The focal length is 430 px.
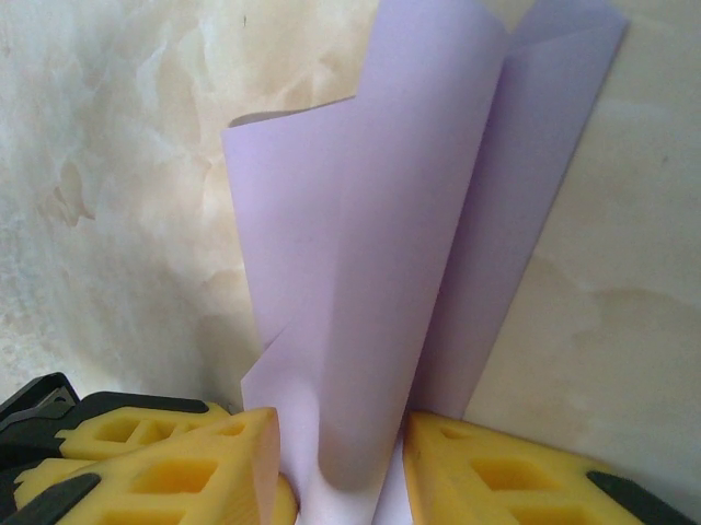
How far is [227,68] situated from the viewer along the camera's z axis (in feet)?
0.333

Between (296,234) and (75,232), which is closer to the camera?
(296,234)

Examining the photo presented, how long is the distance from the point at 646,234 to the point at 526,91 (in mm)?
26

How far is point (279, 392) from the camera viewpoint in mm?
116

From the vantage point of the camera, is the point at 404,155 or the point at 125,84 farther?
the point at 125,84

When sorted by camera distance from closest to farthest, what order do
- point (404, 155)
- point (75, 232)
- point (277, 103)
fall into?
point (404, 155)
point (277, 103)
point (75, 232)

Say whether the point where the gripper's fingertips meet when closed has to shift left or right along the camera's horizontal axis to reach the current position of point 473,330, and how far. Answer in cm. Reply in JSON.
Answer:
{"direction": "right", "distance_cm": 2.1}

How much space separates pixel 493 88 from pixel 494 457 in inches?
2.24

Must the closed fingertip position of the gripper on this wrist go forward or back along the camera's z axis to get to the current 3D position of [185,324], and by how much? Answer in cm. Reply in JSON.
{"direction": "forward", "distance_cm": 5.5}

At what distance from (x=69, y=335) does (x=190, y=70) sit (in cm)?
20.9

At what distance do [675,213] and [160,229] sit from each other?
0.138 meters

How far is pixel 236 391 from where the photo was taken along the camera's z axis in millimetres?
138

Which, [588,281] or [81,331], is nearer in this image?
[588,281]

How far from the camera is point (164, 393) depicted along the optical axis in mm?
177

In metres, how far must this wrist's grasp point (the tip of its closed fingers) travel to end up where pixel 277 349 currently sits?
0.032

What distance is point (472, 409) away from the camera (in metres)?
0.081

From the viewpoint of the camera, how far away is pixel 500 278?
2.78 inches

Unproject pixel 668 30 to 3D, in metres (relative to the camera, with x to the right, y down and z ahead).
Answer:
(0.037, -0.028, 0.050)

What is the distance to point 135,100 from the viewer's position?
5.23 inches

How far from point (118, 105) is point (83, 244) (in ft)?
0.273

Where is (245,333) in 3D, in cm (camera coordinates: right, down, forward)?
(-3.0, 1.9, 12.5)

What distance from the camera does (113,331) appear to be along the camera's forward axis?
7.88 inches

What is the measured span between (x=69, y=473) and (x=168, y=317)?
2.36 inches

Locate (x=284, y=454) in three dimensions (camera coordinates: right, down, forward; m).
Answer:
(-0.018, 0.051, 0.118)

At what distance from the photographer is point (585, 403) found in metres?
0.067

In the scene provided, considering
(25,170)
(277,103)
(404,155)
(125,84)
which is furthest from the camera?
(25,170)

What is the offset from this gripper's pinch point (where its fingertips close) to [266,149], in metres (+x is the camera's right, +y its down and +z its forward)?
(-0.020, -0.062, 0.006)
